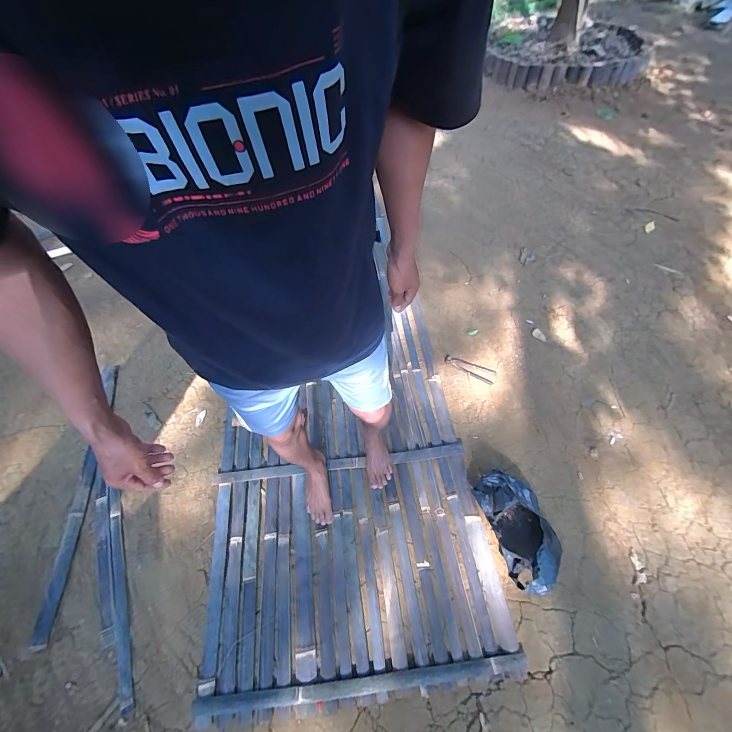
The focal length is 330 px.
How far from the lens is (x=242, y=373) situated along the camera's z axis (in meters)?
0.450

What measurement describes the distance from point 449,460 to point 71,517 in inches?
49.55

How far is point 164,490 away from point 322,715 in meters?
0.799

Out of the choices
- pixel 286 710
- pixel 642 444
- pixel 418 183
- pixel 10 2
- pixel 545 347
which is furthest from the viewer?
pixel 545 347

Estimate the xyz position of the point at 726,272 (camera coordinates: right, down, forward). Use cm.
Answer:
(185.9, -48.4, 171.1)

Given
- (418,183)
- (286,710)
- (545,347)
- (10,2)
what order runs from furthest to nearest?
(545,347) > (286,710) > (418,183) > (10,2)

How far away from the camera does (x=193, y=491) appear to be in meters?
1.138

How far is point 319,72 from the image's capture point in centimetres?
16.1

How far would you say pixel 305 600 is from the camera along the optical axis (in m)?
0.978

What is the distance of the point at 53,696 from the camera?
87.4cm

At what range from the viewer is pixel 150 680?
2.913 ft

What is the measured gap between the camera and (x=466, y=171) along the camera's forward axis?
2.261 m

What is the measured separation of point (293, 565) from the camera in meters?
1.029

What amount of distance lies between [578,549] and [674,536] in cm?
30.4

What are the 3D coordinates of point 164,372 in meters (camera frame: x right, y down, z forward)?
(-0.828, 0.028, 1.362)

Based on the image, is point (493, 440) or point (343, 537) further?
point (493, 440)

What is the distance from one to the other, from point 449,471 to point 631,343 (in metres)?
1.045

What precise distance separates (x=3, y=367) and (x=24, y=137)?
1.757 meters

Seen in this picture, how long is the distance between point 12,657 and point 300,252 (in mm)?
1426

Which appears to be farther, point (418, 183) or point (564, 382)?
point (564, 382)

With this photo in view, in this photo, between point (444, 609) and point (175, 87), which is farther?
point (444, 609)

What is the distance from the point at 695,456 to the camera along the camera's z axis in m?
1.187

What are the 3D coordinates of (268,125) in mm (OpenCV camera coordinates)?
(-50, -124, 171)
